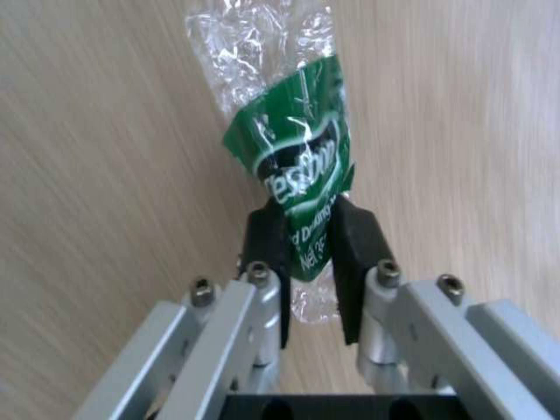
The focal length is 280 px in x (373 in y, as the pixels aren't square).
1. What's the camera's distance to pixel (416, 88)?
22.3 cm.
2. What's the 3D distance pixel (118, 109) to pixel (416, 88)?
20.8 cm.
3. Report the depth value at pixel (370, 188).
20.0 cm.
4. Depth of pixel (443, 60) from the viewer?
23.7 cm.
5. Between pixel (55, 376) and pixel (308, 349), which is further from where the shot was taken?
Pixel (308, 349).
6. At what distance from the camera does pixel (118, 109) appear?
14.1 cm.
